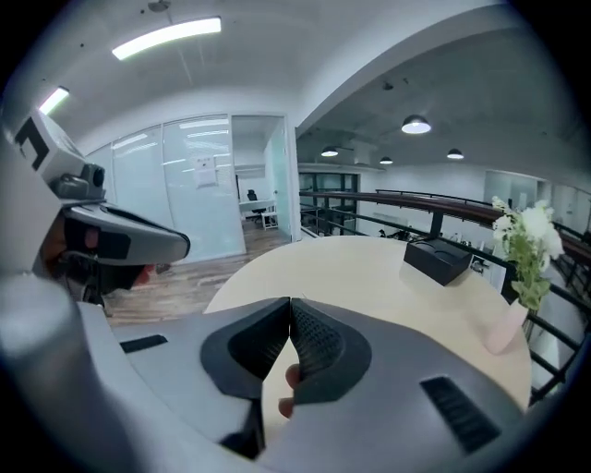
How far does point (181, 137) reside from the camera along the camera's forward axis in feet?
5.067

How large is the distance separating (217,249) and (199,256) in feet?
1.180

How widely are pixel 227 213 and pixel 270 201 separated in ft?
5.984

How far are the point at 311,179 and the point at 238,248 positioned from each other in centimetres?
478.1

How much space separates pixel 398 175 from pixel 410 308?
22.577ft

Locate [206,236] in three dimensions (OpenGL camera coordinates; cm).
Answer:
(-142.2, -6.8, -210.2)

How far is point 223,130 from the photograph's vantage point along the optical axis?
1.729 meters

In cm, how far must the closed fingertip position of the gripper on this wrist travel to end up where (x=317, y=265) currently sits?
44.2

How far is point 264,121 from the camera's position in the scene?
204.6 cm

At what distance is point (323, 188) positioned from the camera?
243.16 inches

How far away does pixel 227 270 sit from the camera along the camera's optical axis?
188.4 centimetres

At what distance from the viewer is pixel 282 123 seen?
200.8cm

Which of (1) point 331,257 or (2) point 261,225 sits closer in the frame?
(1) point 331,257

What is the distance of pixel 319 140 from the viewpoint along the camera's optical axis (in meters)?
4.510

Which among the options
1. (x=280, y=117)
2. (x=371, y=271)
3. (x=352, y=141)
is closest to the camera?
(x=371, y=271)

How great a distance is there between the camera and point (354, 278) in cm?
43.2

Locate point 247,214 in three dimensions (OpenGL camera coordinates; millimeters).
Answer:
(-1681, 633, -5004)

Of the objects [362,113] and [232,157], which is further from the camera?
[362,113]

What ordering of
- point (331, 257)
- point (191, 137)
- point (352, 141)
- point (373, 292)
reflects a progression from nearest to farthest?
1. point (373, 292)
2. point (331, 257)
3. point (191, 137)
4. point (352, 141)

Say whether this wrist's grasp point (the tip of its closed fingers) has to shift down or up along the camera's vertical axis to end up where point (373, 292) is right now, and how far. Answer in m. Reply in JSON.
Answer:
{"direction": "down", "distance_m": 0.125}

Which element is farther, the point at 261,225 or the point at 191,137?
the point at 261,225

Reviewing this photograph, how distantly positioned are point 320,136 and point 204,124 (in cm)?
407.8

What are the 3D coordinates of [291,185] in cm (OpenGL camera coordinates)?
(-2.2, 78.1, -227.2)

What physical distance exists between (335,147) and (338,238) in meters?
4.404

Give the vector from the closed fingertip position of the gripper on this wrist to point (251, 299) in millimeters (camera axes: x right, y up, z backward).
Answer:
(-112, -143, -267)

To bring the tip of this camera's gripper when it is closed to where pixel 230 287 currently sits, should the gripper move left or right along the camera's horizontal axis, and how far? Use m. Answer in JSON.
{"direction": "left", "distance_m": 0.199}

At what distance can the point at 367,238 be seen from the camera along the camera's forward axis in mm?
720
